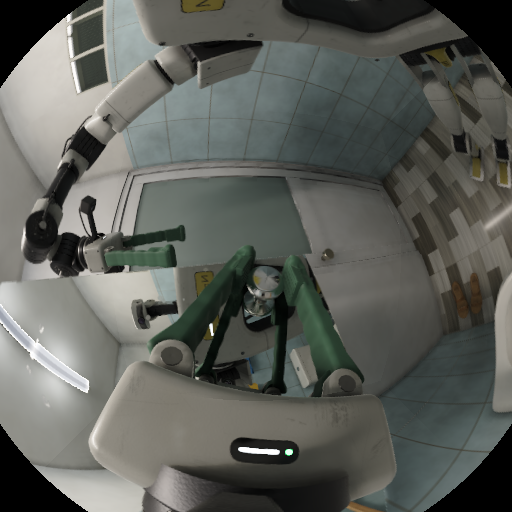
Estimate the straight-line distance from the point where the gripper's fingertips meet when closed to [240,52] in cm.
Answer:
41.5

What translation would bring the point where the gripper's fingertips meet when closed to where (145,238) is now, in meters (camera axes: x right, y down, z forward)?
(-0.232, -0.044, 0.146)

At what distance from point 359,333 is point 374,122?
114.6cm

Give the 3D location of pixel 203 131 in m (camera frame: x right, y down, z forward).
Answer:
(-0.251, -0.594, 0.717)

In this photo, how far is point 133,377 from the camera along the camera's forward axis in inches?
1.57

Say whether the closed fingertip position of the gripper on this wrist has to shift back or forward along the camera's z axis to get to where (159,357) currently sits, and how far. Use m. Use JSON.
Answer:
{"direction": "back", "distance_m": 0.118}

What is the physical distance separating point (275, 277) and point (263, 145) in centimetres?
93.3

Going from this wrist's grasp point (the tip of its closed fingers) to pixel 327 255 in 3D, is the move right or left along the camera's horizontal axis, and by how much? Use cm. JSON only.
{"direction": "right", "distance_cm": 28.8}

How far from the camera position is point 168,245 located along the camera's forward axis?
225 millimetres

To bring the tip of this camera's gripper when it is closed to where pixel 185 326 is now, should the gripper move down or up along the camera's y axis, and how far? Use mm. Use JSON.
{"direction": "down", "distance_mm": 24}

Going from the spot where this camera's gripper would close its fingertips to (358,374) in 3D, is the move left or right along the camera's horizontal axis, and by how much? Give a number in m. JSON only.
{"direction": "right", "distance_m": 0.039}

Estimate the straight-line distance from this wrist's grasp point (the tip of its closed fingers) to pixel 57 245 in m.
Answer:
0.383

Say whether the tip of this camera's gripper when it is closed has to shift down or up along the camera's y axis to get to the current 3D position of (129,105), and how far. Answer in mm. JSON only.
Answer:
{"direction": "up", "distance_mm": 341}

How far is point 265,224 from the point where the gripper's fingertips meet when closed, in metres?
0.661

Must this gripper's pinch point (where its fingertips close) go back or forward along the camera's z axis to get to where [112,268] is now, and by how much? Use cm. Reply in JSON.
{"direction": "forward", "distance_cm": 8.5}

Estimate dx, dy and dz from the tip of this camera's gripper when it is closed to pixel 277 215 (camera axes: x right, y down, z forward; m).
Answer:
(0.090, -0.201, 0.679)

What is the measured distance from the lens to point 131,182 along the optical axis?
766 millimetres

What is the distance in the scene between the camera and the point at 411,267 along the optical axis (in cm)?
88.7

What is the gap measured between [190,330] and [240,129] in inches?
36.88

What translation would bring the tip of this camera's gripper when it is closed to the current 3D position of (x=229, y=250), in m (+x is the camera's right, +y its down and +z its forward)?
(-0.118, -0.032, 0.556)
